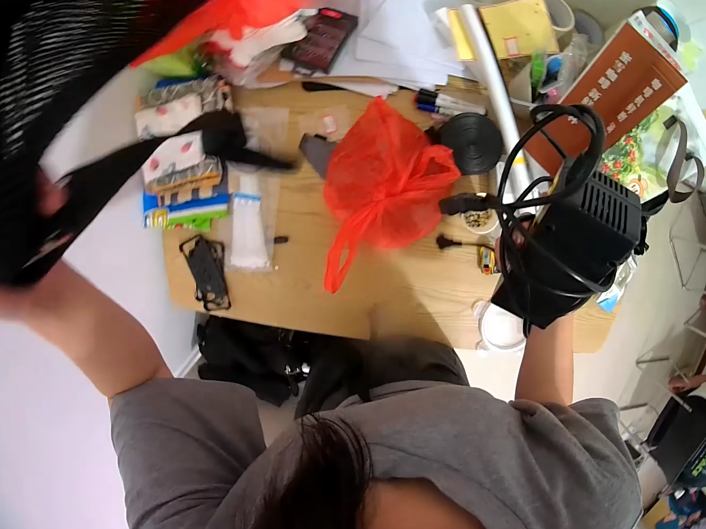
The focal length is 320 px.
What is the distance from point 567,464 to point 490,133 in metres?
0.518

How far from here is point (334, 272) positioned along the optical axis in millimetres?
535

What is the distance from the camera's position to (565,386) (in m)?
0.345

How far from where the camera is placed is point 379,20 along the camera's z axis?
1.621ft

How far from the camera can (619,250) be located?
0.565 feet

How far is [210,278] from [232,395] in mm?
385

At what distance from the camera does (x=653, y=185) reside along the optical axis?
1.206 feet

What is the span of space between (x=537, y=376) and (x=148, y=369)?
0.466 metres

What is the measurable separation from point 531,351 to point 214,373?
0.836m

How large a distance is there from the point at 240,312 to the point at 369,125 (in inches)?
19.04

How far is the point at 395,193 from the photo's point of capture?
21.67 inches

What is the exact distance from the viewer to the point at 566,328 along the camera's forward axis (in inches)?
13.24

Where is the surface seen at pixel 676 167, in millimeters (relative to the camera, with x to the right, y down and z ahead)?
(484, -148, 282)

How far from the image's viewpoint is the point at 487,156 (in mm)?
522

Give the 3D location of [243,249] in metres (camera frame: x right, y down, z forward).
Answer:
(-0.231, -0.031, 0.653)

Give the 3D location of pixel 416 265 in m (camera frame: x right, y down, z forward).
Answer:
(0.125, 0.002, 0.629)

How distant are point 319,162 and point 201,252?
33.2cm

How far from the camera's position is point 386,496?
0.674ft
